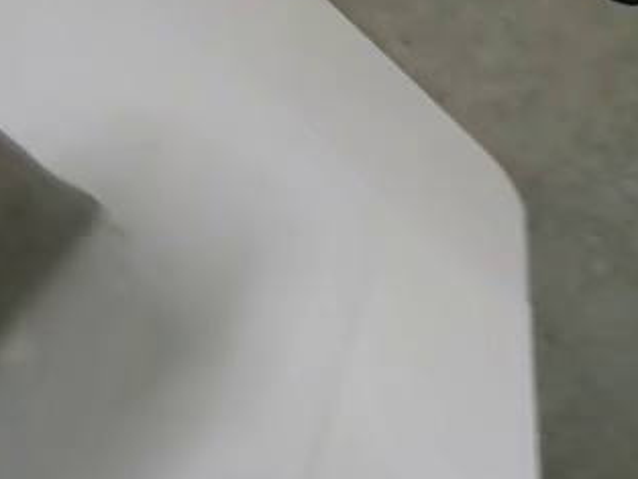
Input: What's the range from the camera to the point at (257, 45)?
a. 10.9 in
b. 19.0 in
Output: b. 19.0 in
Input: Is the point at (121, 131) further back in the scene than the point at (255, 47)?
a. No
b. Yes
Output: a. No
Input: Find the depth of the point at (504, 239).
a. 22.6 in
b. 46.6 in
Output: a. 22.6 in
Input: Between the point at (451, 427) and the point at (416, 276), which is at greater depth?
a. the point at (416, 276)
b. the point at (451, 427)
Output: a. the point at (416, 276)
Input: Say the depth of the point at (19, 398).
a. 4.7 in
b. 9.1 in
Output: b. 9.1 in
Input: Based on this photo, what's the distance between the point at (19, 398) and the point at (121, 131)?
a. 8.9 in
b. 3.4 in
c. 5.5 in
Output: c. 5.5 in
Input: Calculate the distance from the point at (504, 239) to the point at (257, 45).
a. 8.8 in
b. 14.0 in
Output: a. 8.8 in
